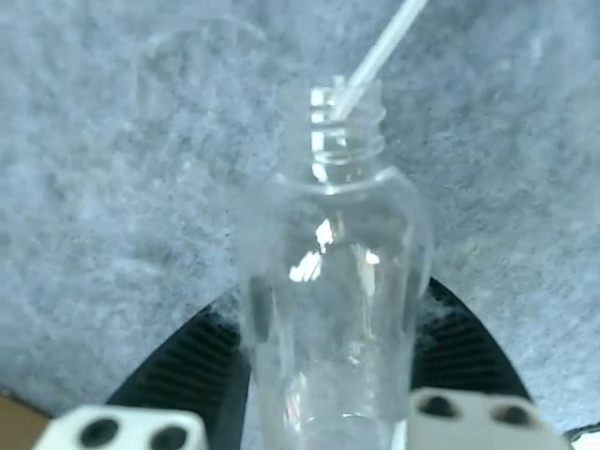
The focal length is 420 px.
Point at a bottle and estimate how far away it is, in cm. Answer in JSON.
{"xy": [336, 238], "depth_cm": 11.4}
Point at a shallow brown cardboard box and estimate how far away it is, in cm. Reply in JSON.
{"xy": [22, 424], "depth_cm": 13.6}
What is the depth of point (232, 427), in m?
0.090
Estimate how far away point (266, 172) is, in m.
0.107
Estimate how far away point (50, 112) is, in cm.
9.5
